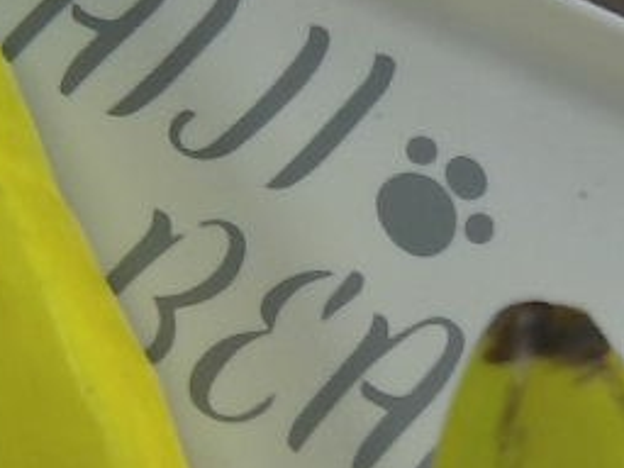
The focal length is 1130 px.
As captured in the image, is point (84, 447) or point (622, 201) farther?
point (622, 201)

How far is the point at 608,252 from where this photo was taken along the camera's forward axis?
183 mm

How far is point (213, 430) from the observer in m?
0.186

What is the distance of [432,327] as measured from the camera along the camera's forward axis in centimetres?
18.4

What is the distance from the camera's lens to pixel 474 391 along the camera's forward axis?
0.441 feet

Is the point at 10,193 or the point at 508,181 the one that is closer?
the point at 10,193

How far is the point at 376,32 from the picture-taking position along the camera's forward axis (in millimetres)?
189

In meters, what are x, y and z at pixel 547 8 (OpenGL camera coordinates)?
(0.039, 0.037, -0.183)

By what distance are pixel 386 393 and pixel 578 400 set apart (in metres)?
0.061

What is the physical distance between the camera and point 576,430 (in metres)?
0.126

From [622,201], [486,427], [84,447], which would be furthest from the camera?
[622,201]

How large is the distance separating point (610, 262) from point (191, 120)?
7.3cm

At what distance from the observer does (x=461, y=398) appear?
0.449 feet

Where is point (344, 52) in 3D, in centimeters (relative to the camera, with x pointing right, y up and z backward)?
(0.5, 3.0, -18.9)

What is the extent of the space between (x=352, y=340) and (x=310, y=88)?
0.042 metres

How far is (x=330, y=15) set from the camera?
0.190 meters

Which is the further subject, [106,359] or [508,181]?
[508,181]

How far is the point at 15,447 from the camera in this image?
0.517 feet

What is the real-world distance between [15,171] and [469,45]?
7.4cm

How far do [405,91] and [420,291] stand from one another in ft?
0.109

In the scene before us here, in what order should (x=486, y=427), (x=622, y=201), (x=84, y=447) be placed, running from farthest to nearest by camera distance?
(x=622, y=201), (x=84, y=447), (x=486, y=427)

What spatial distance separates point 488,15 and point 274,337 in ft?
0.208

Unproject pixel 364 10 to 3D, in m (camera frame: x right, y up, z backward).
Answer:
(0.009, 0.037, -0.189)
